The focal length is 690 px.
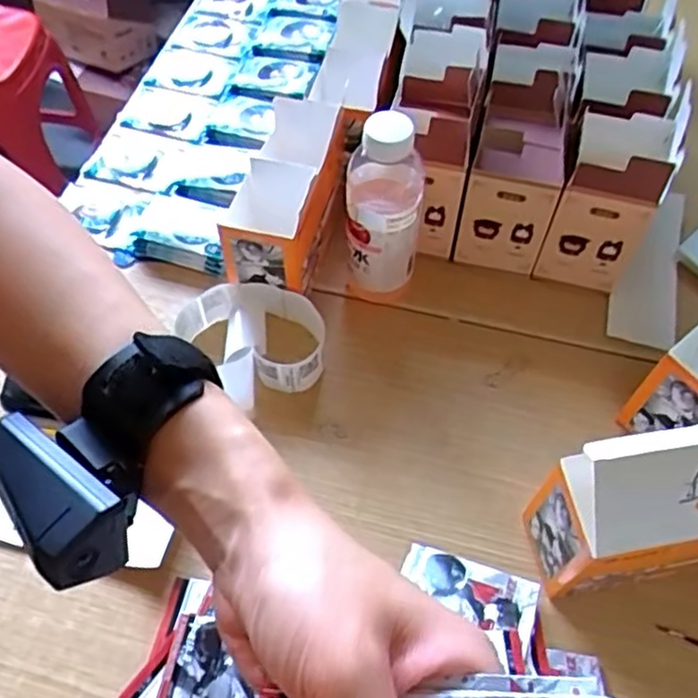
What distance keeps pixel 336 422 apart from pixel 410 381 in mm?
79

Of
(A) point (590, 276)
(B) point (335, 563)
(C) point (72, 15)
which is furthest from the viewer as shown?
(C) point (72, 15)

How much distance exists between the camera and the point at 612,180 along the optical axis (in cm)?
60.2

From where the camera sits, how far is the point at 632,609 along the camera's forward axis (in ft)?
1.777

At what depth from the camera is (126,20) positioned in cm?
179.1

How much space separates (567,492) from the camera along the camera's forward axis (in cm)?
47.9

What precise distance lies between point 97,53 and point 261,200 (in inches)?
52.99

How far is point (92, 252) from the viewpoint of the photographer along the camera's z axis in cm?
29.6

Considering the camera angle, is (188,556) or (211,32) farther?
(211,32)

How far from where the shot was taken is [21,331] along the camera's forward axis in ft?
0.902

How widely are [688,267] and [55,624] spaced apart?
70.9 centimetres

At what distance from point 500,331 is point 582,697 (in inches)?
20.23

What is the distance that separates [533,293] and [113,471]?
0.545 m

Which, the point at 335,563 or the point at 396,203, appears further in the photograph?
the point at 396,203

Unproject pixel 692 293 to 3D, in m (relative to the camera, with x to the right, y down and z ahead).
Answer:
(0.378, -0.061, 0.760)

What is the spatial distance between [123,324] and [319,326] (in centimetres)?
37.2

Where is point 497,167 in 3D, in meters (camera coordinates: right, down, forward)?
(0.136, -0.166, 0.633)

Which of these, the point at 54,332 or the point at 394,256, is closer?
the point at 54,332

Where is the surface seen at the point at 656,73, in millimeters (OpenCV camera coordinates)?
(295, -264, 662)

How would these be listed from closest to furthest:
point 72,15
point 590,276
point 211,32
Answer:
point 590,276, point 211,32, point 72,15

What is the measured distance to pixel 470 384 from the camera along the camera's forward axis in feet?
2.123

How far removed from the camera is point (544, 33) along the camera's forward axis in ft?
2.244

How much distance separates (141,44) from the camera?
5.924ft
